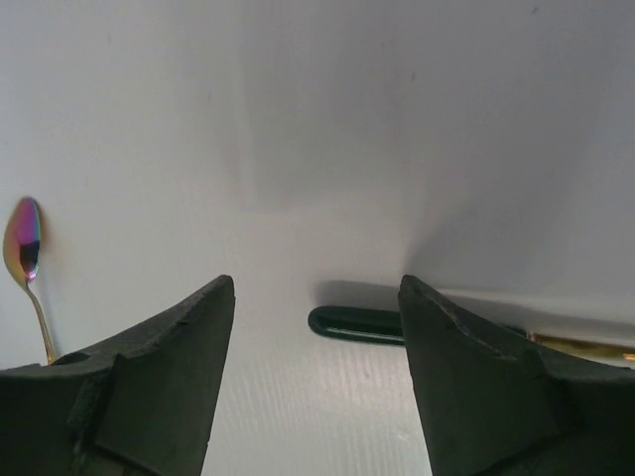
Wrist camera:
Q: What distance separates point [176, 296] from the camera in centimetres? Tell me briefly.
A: The camera is 20.4 cm from point [176, 296].
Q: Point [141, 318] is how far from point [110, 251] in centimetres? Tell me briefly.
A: Around 4.2 cm.
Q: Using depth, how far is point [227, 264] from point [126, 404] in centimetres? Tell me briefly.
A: Around 12.0 cm.
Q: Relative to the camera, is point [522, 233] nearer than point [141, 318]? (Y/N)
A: Y.
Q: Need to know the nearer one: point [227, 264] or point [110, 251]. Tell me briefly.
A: Point [227, 264] is closer.
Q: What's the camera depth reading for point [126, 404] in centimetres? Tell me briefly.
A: That's 6.5 cm.
